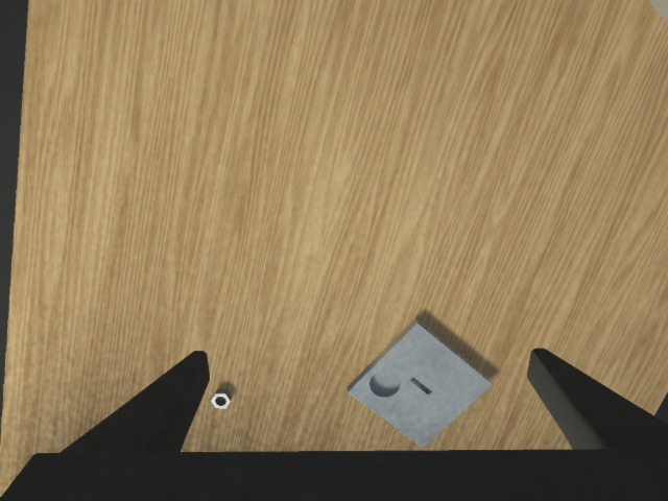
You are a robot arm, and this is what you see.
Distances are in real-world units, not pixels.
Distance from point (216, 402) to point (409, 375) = 185 mm
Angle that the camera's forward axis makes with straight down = 17 degrees
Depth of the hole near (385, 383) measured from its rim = 7 mm
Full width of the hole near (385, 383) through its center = 29 mm
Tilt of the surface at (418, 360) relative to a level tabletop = 0 degrees
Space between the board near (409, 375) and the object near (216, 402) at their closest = 112 mm
